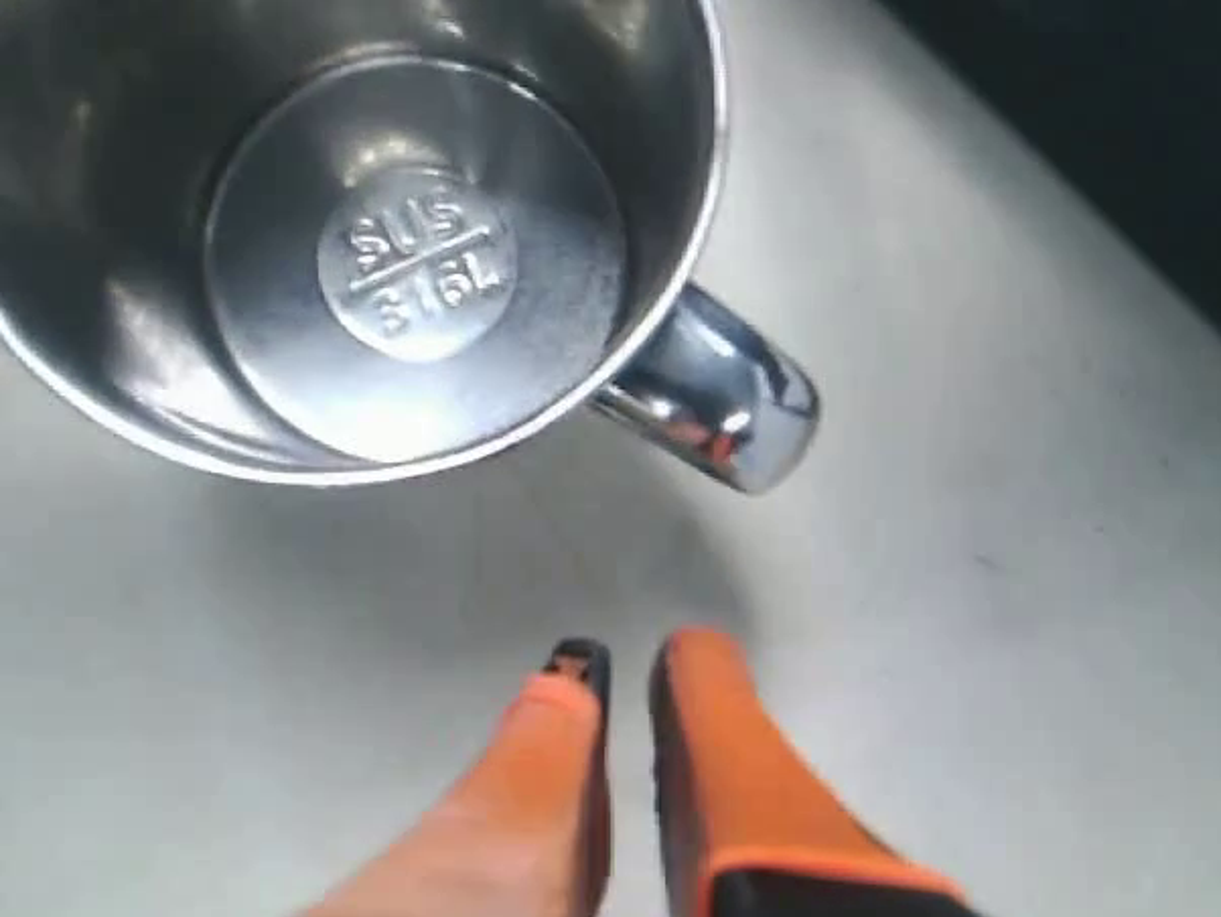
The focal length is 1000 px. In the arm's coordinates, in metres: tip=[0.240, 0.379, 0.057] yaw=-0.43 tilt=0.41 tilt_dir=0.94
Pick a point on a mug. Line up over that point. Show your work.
Mug: pixel (327, 242)
Where the gripper would land: (606, 635)
Offset right in the picture ≈ -0.051 m
Offset up in the picture ≈ 0.071 m
Picture right, in the arm's axes = (cos(yaw), sin(yaw)) = (cos(-0.43), sin(-0.43)) = (0.909, -0.417)
Picture up, in the arm's axes = (-sin(yaw), cos(yaw)) = (0.417, 0.909)
Move = offset right × picture right + offset up × picture up = -0.051 × (0.909, -0.417) + 0.071 × (0.417, 0.909) = (-0.017, 0.086) m
Goal = tip + move = (0.240, 0.379) + (-0.017, 0.086) = (0.223, 0.465) m
Length of the move = √((-0.017)² + 0.086²) = 0.088 m
Lined up before the move (within 0.02 m)? 0.088 ≥ 0.02, so no
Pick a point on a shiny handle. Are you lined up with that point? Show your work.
Shiny handle: pixel (714, 394)
Where the gripper would land: (606, 635)
Offset right in the picture ≈ 0.008 m
Offset up in the picture ≈ 0.039 m
Picture right, in the arm's axes = (cos(yaw), sin(yaw)) = (cos(-0.43), sin(-0.43)) = (0.909, -0.417)
Picture up, in the arm's axes = (-sin(yaw), cos(yaw)) = (0.417, 0.909)
Move = offset right × picture right + offset up × picture up = 0.008 × (0.909, -0.417) + 0.039 × (0.417, 0.909) = (0.024, 0.032) m
Goal = tip + move = (0.240, 0.379) + (0.024, 0.032) = (0.264, 0.411) m
Length of the move = √(0.024² + 0.032²) = 0.040 m
Lined up (within 0.02 m)? 0.040 ≥ 0.02, so no
